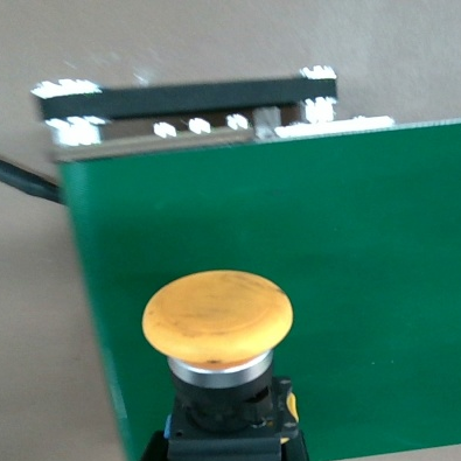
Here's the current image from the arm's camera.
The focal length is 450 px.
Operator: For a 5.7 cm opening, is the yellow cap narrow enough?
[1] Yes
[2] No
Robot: [1] Yes
